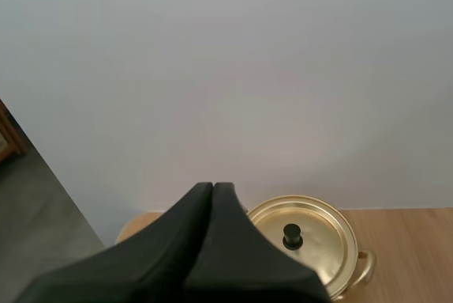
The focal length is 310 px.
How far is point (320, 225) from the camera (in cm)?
43.8
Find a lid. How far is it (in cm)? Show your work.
Pixel: (301, 225)
Endpoints: (273, 198), (354, 270)
Apparent size = sqrt((354 - 273)^2 + (270 - 198)^2) = 108 px
True size: about 15.1 cm
Distance from the camera = focal length * true size / apparent size = 310 * 15.1 / 108 = 43.3 cm
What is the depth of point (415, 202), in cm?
51.7
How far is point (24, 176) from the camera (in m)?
1.978
